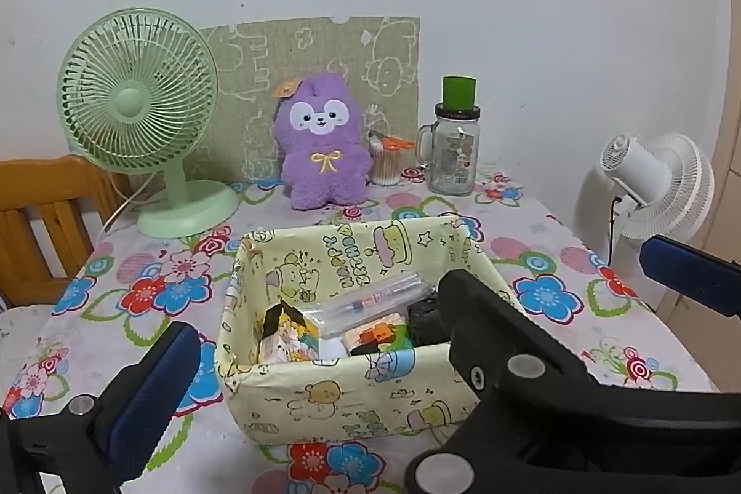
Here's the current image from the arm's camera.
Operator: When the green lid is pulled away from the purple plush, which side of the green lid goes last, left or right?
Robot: Left
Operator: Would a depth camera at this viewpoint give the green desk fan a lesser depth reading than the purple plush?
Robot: Yes
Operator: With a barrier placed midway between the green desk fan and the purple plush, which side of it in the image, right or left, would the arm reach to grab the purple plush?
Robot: Right
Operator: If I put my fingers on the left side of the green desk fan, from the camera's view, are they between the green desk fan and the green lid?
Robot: No
